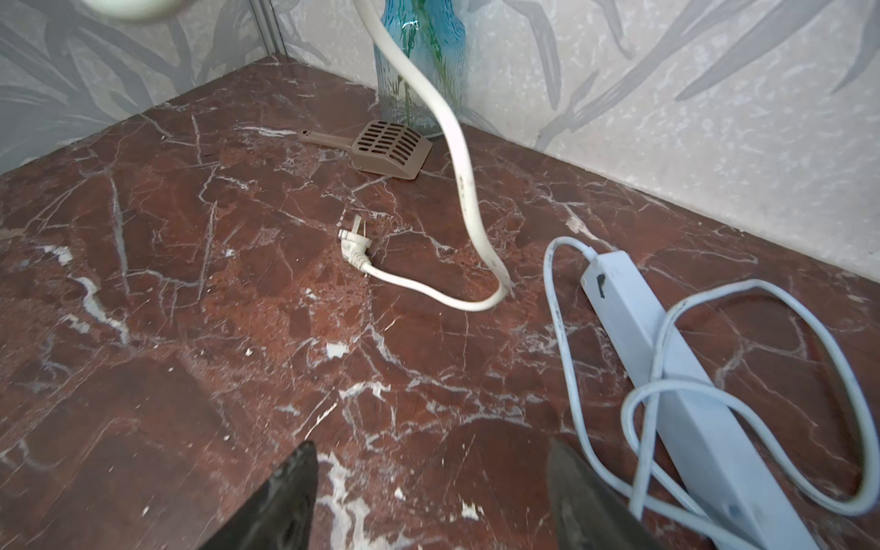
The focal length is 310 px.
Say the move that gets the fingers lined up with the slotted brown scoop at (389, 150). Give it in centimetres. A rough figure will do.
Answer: left 6 cm, up 5 cm
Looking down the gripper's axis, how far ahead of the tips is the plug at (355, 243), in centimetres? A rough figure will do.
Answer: 24 cm
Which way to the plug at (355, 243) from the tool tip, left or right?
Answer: left
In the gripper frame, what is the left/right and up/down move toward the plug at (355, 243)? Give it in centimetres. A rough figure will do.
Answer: left 8 cm, down 3 cm
